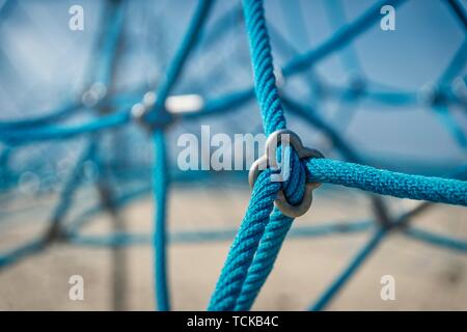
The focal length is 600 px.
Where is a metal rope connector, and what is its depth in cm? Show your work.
Pixel: (274, 165)
Edge pixels: (276, 131), (297, 216)
Apparent span = √((297 - 276)² + (216 - 131)²) = 88 px
Actual span ≈ 7.4 cm
Distance from the camera = focal length · actual span / apparent span = 600 · 7.4 / 88 = 50.5 cm
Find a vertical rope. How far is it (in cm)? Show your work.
Pixel: (161, 221)
Edge pixels: (159, 130), (161, 310)
Apparent span = √((161 - 159)² + (310 - 130)²) = 180 px
Actual span ≈ 22.1 cm
Distance from the camera = focal length · actual span / apparent span = 600 · 22.1 / 180 = 73.7 cm
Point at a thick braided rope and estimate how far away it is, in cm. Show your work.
Pixel: (245, 244)
Edge pixels: (219, 310), (270, 171)
Apparent span = √((270 - 219)² + (310 - 171)²) = 148 px
Actual span ≈ 12.3 cm
Distance from the camera = focal length · actual span / apparent span = 600 · 12.3 / 148 = 49.9 cm
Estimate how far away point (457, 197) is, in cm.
47.5
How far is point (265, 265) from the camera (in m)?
0.503
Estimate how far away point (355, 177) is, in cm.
49.8
